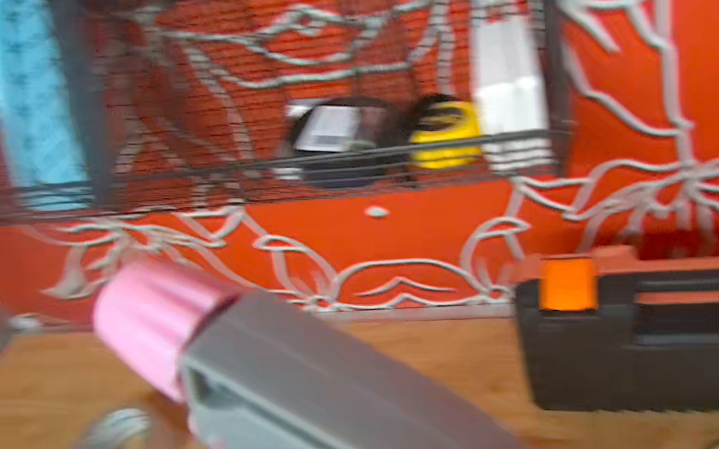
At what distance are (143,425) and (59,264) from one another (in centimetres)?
26.3

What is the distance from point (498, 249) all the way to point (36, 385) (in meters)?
0.63

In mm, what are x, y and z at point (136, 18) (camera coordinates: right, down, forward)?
(-172, -153, 481)

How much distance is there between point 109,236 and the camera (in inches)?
27.28

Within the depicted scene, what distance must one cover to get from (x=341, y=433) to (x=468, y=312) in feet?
1.79

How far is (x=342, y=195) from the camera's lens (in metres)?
0.35

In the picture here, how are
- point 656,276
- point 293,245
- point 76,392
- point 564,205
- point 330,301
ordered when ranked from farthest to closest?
point 76,392 → point 330,301 → point 293,245 → point 564,205 → point 656,276

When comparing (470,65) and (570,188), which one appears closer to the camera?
(470,65)

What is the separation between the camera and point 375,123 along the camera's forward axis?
0.37 m

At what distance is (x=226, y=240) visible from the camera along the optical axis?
0.65 m

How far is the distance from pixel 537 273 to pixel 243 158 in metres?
0.33

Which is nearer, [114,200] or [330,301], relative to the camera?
[114,200]

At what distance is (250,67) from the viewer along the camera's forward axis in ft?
1.59

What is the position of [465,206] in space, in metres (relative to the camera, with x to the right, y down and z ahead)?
(0.115, -0.018, 0.519)

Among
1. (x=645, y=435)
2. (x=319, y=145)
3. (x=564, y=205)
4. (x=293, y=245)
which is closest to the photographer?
(x=319, y=145)

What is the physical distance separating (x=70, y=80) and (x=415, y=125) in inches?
9.50

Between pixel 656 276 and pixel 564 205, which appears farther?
pixel 564 205

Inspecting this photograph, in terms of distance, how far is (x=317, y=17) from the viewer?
433mm

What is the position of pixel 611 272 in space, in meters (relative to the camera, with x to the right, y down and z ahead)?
(0.175, 0.030, 0.314)

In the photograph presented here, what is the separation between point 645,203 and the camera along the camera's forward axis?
1.489 feet

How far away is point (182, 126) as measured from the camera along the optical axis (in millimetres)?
543

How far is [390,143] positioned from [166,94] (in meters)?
0.27

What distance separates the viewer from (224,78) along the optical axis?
0.50 metres
